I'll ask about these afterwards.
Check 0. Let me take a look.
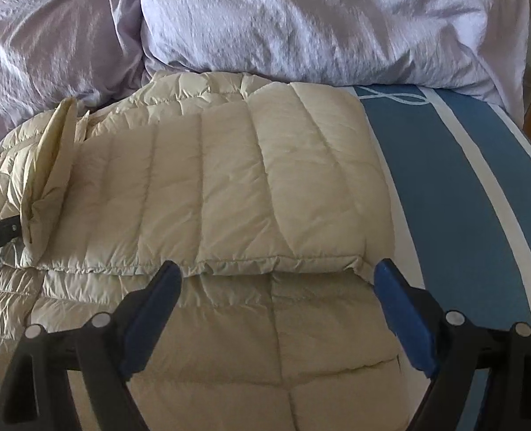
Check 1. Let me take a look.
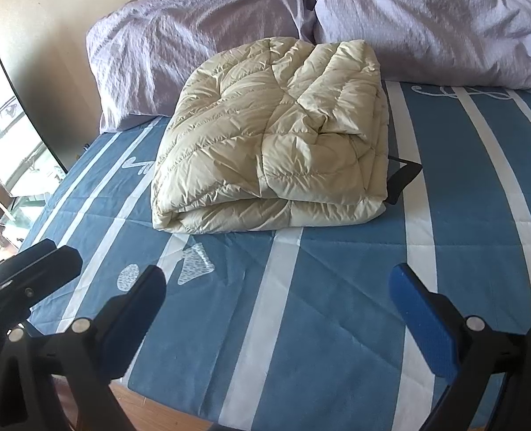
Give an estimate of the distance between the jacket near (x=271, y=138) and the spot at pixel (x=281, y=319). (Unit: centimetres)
16.0 cm

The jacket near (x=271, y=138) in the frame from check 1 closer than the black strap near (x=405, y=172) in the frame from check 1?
Yes

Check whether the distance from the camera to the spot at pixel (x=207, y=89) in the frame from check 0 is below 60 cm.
Yes

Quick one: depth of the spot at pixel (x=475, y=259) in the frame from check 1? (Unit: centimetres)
19.0 cm

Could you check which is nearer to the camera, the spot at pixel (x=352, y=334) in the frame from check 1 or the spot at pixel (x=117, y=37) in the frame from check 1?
The spot at pixel (x=352, y=334) in the frame from check 1

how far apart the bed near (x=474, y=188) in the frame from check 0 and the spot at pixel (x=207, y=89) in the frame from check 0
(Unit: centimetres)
29.7 cm

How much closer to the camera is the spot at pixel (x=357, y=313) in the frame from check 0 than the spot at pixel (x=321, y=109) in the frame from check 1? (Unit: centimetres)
11.1 cm

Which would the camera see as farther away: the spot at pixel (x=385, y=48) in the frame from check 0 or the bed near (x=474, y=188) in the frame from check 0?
The spot at pixel (x=385, y=48) in the frame from check 0

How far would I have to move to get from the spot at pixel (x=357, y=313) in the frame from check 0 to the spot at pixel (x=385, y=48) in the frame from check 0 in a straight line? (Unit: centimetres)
28.5 cm

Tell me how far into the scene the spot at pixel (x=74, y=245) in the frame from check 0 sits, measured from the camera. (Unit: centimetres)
16.2 cm

